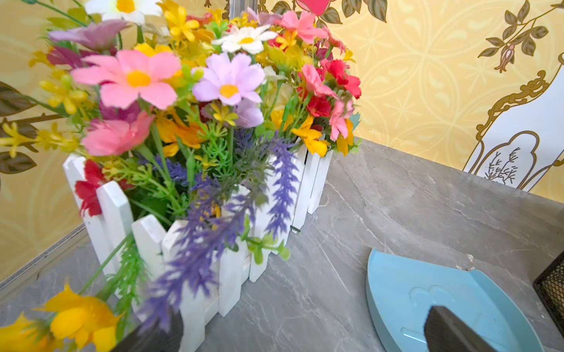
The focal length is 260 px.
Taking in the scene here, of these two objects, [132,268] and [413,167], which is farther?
[413,167]

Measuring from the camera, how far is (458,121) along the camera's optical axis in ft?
1.47

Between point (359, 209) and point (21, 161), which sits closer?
point (21, 161)

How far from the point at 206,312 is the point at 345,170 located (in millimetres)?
276

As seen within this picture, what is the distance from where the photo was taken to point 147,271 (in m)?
0.13

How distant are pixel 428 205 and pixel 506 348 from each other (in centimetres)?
17.7

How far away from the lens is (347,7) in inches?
16.62

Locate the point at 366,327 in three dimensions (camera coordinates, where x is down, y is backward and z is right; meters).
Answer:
(0.119, -0.213, 0.071)

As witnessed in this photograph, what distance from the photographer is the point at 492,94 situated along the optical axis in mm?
413

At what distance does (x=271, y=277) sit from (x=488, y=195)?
388 millimetres

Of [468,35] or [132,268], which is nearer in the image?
[132,268]

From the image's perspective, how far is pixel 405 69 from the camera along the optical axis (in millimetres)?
437

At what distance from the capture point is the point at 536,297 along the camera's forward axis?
0.26 meters

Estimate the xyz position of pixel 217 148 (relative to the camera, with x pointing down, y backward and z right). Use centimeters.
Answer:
(-1.3, -13.1, -3.2)

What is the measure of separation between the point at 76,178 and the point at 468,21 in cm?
51.2

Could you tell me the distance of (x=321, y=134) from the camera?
0.18 meters

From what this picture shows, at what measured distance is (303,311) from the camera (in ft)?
0.71

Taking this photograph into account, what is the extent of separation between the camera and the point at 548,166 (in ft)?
1.42

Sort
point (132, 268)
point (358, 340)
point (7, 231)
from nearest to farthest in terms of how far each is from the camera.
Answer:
point (132, 268) < point (358, 340) < point (7, 231)

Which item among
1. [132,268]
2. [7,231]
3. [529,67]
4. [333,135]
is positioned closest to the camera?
[132,268]

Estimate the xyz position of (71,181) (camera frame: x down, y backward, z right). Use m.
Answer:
(0.002, -0.137, -0.106)

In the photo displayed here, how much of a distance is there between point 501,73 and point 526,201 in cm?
20.1

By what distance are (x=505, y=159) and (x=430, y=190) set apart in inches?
7.75
